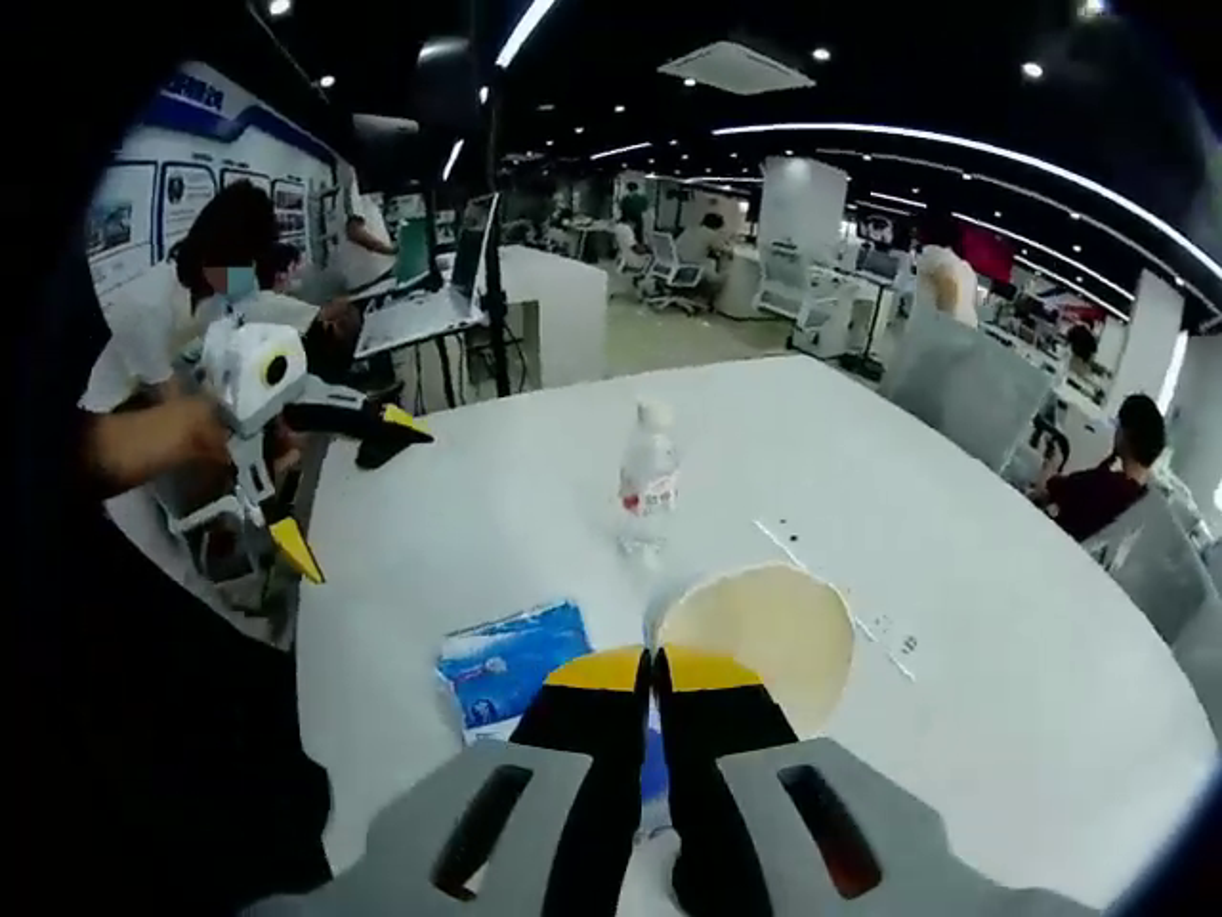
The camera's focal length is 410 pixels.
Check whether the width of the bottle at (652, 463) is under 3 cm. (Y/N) N
